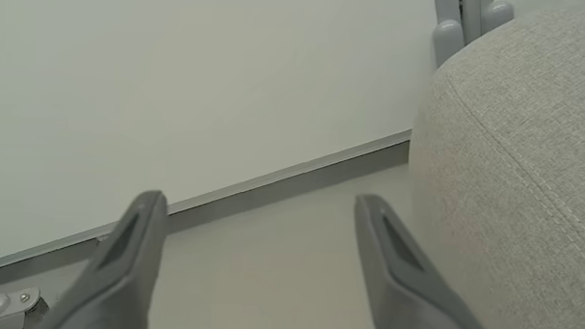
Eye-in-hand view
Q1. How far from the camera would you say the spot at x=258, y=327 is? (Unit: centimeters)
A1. Maybe 65.3cm.

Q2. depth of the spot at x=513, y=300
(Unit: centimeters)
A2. 28.4cm, roughly.

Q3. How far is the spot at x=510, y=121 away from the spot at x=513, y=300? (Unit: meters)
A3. They're about 0.116m apart.

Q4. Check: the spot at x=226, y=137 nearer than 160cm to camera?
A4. yes

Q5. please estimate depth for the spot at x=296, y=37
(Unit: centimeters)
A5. Around 70.9cm.

